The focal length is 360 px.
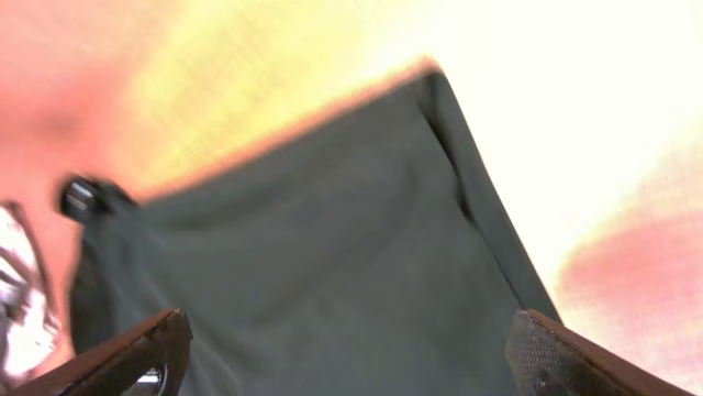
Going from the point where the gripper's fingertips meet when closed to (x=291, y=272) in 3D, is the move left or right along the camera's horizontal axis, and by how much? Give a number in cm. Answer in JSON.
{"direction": "left", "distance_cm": 4.9}

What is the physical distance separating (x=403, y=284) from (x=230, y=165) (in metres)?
0.200

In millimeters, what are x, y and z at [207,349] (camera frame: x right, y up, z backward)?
(-148, -159, -370)

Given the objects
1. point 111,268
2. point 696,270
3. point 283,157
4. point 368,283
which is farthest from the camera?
point 111,268

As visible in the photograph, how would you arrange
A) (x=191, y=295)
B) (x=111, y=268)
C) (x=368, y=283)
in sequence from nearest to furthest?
(x=368, y=283) < (x=191, y=295) < (x=111, y=268)

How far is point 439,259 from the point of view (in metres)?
0.242

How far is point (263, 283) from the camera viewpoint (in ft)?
1.071

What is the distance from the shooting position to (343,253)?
28.2cm

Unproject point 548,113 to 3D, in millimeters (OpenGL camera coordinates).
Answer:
(117, 48, -206)

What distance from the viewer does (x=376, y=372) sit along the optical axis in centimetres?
27.0

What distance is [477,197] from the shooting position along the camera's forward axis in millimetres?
228

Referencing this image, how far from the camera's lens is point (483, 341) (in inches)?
9.02

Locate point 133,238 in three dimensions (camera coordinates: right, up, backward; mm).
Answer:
(-265, -51, -436)

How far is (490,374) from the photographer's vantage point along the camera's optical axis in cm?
22.7

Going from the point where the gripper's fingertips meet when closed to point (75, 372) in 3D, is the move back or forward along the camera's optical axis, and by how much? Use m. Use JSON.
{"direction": "back", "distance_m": 0.035}

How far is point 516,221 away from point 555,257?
29 mm

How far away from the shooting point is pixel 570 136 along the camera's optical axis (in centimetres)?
20.1

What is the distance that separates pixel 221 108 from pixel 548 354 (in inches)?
13.41

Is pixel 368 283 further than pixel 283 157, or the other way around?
pixel 283 157

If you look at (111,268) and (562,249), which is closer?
(562,249)

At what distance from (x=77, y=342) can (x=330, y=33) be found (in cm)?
56.3

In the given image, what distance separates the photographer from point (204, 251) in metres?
0.367

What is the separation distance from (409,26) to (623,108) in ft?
0.460

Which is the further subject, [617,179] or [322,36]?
[322,36]

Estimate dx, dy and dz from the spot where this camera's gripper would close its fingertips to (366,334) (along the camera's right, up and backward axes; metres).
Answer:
(0.014, -0.071, -0.178)

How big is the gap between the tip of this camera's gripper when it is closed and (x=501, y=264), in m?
0.160

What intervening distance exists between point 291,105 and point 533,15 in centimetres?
18.6
